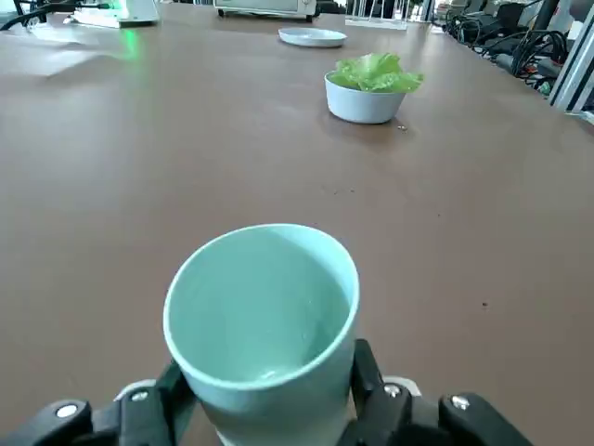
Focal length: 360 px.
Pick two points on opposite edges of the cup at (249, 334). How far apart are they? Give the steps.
Actual size ≈ 5.9 cm
Edges: (164, 334), (354, 334)
Size in the image = 354 - 164 = 190 px
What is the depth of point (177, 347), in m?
0.115
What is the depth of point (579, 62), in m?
0.553
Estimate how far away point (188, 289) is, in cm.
13.2
